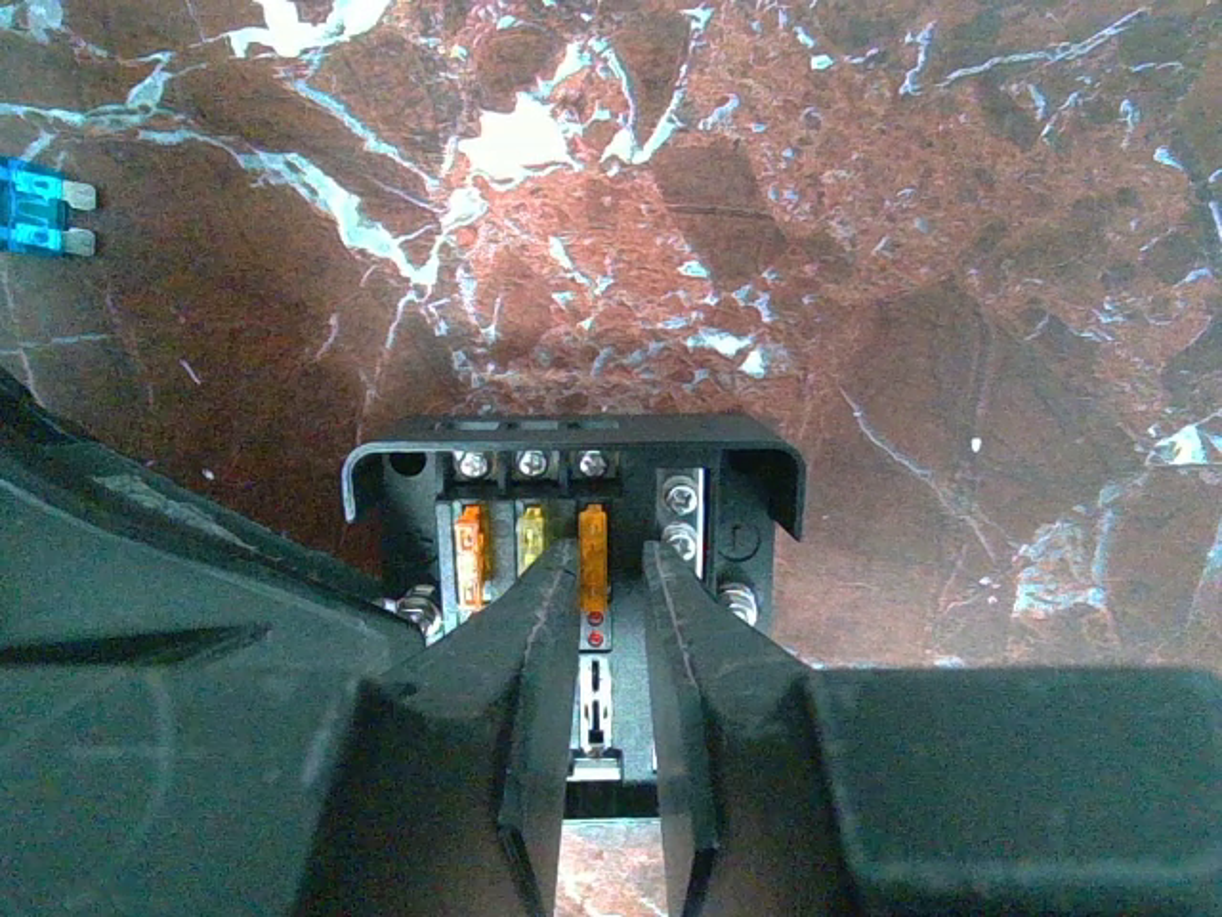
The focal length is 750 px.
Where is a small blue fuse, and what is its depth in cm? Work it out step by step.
Position in the image: (35, 195)
Edges: (48, 169), (48, 255)
Size in the image = 255 − 169 = 86 px
True size ≈ 1.7 cm
Depth = focal length × true size / size in the image = 750 × 1.7 / 86 = 14.8 cm
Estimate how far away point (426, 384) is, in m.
0.17
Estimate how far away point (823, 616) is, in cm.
18.4
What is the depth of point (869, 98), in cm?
15.6
